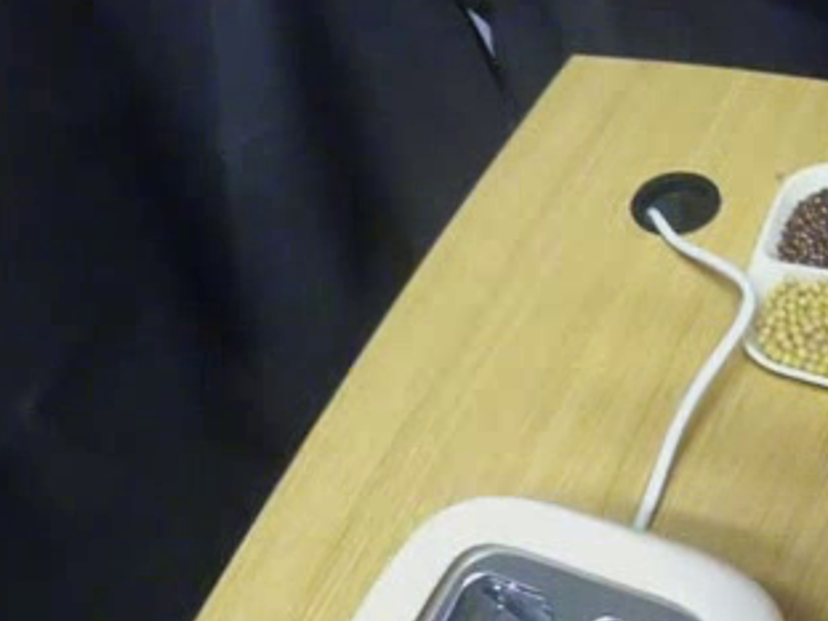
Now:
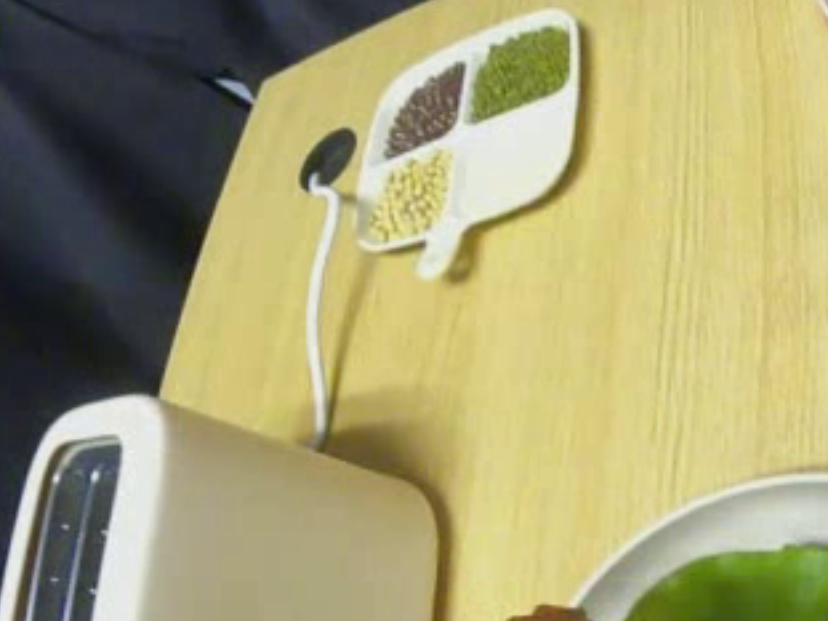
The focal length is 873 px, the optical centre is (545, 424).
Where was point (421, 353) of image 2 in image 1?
[793, 506]
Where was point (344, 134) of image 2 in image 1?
[699, 184]
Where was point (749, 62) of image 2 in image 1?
out of view
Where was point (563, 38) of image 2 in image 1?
out of view
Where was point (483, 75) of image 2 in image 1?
out of view
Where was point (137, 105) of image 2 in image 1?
out of view
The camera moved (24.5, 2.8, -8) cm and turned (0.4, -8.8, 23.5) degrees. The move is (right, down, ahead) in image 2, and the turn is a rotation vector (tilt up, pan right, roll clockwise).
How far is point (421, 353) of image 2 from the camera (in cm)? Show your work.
Match in image 1: (793, 506)
Lens distortion: too large to triangulate
Estimated depth ≈ 45.3 cm
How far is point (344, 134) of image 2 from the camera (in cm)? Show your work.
Match in image 1: (699, 184)
Lens distortion: too large to triangulate
Estimated depth ≈ 58.4 cm
